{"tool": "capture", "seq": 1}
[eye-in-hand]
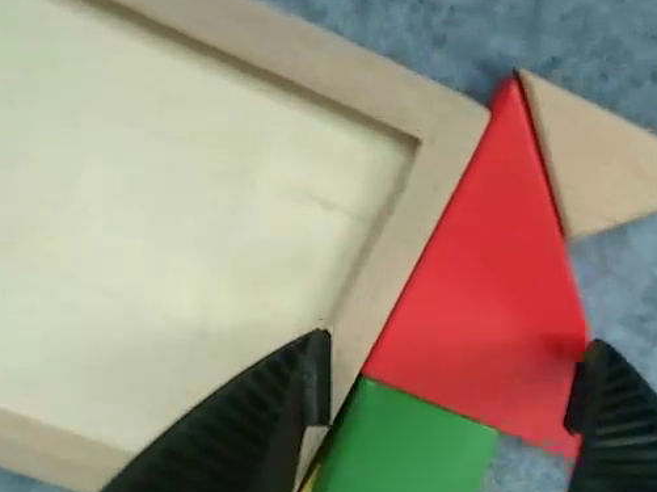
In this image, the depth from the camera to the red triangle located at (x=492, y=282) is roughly 122 millimetres.
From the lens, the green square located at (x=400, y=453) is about 135 millimetres away.
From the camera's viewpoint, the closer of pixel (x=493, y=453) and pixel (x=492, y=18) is pixel (x=492, y=18).
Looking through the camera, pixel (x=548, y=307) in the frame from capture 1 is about 123 millimetres away.
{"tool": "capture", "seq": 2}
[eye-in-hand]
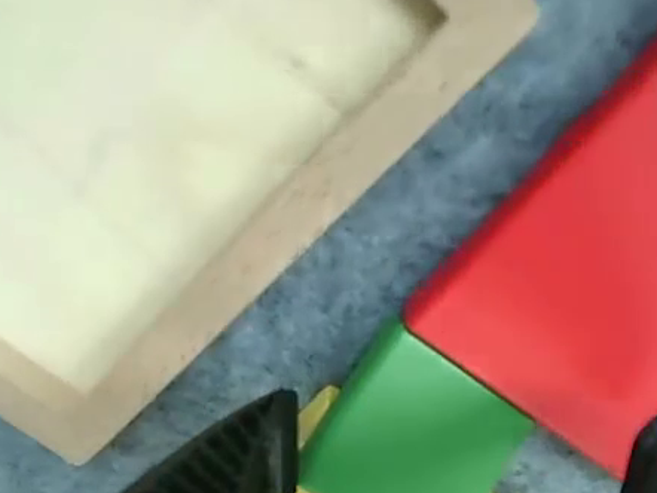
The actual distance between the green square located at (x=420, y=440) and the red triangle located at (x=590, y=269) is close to 43 millimetres.
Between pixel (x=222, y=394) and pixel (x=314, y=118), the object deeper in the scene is pixel (x=222, y=394).
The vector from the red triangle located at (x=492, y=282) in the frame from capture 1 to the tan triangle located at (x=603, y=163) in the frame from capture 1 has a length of 32 millimetres.
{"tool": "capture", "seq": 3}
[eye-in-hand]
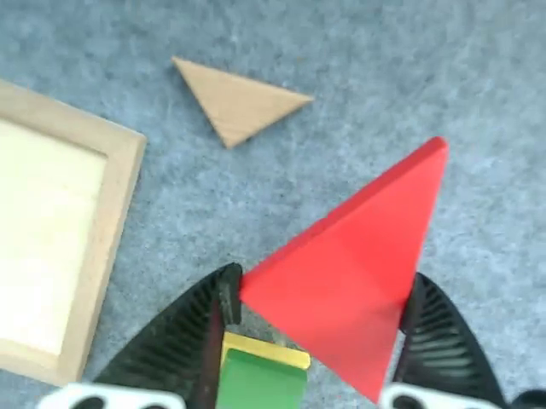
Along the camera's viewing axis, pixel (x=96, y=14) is 129 millimetres out.
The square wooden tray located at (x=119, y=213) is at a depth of 143 millimetres.
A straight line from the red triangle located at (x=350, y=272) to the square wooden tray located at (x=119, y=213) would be 89 millimetres long.
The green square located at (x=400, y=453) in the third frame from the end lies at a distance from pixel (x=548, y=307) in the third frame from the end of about 47 millimetres.
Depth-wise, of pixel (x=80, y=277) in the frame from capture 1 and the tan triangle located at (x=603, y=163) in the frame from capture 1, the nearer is the tan triangle located at (x=603, y=163) in the frame from capture 1.
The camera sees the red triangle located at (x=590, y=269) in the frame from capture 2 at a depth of 111 millimetres.
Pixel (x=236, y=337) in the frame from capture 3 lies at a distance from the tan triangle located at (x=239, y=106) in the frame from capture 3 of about 98 millimetres.
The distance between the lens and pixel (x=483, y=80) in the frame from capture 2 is 110 millimetres.
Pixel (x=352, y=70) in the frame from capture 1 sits 109 millimetres from the camera.
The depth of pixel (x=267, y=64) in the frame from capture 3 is 133 millimetres.
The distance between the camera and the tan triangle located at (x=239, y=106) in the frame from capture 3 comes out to 129 millimetres.
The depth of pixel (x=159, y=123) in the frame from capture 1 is 121 millimetres.
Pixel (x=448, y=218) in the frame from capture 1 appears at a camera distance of 118 millimetres.
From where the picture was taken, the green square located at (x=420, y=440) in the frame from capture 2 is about 121 millimetres away.
